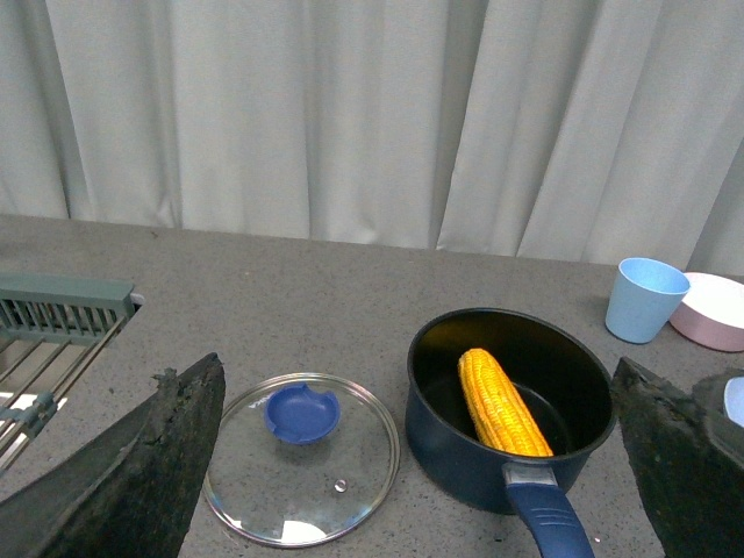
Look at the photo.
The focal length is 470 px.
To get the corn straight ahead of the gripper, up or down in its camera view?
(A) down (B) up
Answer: A
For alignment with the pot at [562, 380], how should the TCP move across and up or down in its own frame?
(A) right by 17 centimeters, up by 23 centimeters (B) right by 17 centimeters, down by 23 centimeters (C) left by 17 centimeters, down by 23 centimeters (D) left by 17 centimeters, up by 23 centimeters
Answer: B
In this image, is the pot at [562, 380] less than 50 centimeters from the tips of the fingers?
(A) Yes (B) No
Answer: A
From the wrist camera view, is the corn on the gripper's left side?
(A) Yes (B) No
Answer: B
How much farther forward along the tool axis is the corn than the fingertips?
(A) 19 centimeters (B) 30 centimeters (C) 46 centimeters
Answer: A
